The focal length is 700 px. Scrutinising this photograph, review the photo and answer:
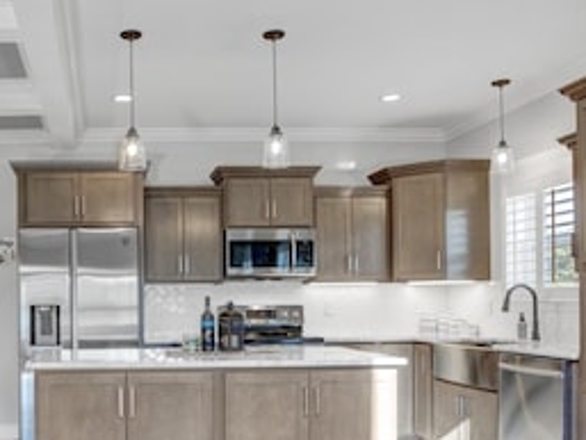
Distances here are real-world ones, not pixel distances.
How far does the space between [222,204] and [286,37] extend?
6.55 ft

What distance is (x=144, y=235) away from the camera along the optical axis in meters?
5.91

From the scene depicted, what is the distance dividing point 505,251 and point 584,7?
221cm

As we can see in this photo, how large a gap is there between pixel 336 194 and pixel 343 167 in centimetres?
41

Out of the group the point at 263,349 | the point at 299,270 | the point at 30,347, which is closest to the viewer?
the point at 263,349

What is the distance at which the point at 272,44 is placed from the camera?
4.46m

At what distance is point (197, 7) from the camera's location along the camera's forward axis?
3816mm

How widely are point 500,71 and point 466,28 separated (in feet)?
3.08

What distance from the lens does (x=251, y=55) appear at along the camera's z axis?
4616mm

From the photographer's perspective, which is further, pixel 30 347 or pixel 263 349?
pixel 30 347

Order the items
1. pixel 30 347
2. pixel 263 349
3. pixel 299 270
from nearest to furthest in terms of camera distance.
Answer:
pixel 263 349, pixel 30 347, pixel 299 270

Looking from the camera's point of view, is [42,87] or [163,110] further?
[163,110]

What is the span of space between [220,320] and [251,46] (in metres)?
1.68

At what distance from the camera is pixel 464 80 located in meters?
5.50

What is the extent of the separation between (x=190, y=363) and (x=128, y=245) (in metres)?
2.35

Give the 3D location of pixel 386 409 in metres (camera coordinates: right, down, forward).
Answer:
(0.44, 0.96, 3.63)

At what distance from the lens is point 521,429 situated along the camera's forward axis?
461 centimetres

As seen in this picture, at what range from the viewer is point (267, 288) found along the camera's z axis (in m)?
6.39

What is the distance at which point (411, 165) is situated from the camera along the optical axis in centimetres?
632

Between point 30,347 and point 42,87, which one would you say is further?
point 30,347

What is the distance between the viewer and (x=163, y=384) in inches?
132

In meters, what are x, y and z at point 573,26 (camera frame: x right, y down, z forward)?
(1.50, -1.06, 4.62)

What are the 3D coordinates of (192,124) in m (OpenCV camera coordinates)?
(-0.89, -0.82, 6.13)
